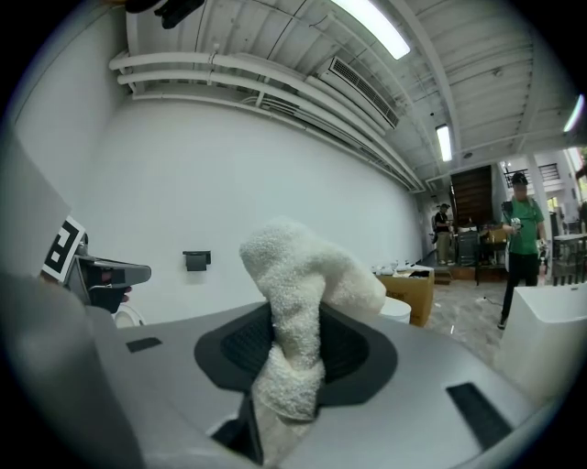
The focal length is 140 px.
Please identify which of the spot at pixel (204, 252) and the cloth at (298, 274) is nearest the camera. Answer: cloth at (298, 274)
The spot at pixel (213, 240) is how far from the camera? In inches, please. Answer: 36.6
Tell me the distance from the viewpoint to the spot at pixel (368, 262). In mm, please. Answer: 1895
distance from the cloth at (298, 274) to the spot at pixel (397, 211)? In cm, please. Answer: 354.2
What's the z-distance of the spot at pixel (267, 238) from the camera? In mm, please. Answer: 108
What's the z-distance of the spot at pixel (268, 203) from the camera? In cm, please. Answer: 118.1
